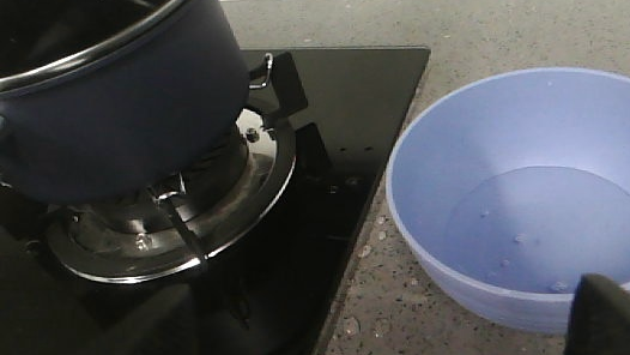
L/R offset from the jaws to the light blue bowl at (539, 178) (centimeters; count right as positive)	9.0
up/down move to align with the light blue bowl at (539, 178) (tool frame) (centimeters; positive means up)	-5.6
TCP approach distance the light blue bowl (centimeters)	21.4
